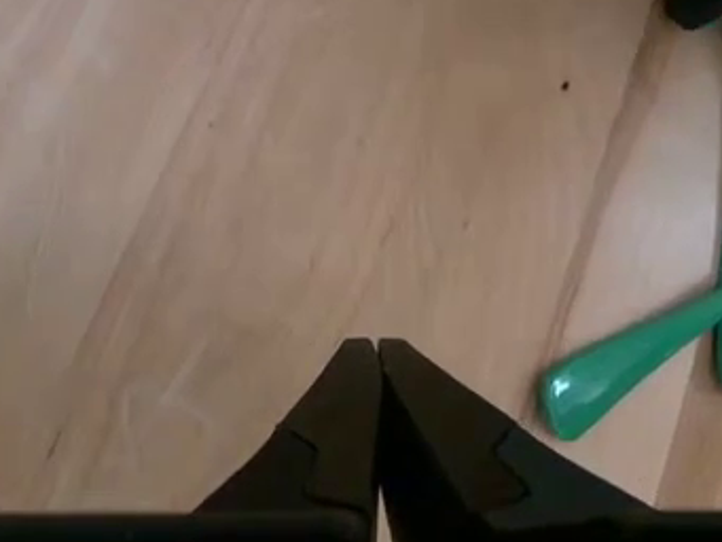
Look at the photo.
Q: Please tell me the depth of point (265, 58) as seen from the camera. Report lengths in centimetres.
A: 13.7
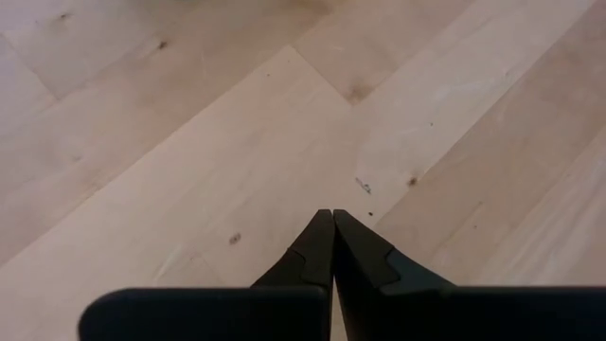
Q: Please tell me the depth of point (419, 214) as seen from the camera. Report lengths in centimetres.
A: 14.1
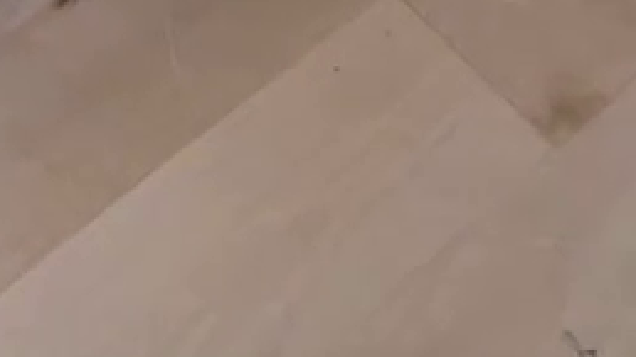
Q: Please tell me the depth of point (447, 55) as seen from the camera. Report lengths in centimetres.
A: 16.0
